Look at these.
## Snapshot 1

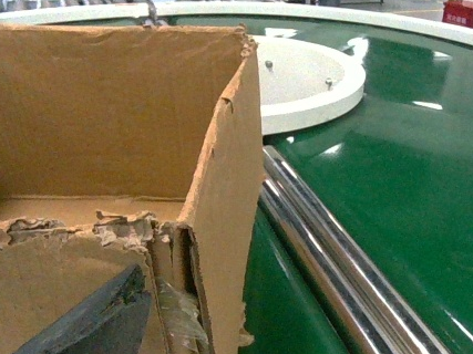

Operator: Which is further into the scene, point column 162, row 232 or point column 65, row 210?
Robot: point column 65, row 210
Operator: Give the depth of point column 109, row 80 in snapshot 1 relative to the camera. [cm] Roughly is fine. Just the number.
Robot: 46
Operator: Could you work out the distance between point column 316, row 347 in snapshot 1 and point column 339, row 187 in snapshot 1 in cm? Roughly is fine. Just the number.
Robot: 27
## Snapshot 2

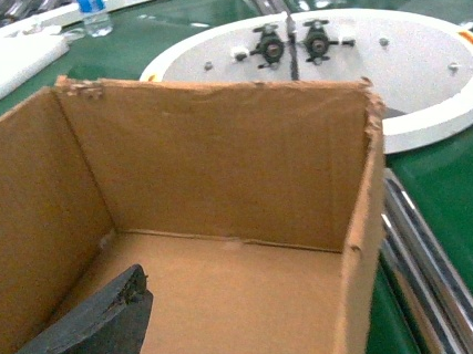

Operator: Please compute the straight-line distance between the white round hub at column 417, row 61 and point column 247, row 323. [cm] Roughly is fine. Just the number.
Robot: 76
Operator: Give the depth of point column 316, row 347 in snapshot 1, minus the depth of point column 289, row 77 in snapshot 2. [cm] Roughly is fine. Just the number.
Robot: -77
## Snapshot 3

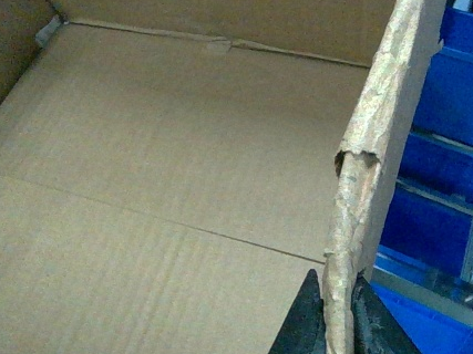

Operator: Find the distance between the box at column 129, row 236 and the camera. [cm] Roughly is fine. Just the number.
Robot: 29
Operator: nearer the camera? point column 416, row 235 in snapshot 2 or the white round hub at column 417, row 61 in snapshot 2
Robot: point column 416, row 235 in snapshot 2
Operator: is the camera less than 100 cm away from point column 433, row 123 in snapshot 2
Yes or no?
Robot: Yes.
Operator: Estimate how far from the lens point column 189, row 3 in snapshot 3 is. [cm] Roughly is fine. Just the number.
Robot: 32
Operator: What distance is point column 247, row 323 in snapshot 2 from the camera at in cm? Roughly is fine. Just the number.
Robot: 42
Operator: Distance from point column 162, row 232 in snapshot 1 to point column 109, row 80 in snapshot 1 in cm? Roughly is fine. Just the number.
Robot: 34
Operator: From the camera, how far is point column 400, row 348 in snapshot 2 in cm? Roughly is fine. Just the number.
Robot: 39
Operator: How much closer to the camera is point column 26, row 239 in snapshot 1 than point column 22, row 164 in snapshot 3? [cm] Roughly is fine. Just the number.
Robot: 18
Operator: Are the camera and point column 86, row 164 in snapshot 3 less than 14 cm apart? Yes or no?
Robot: No.
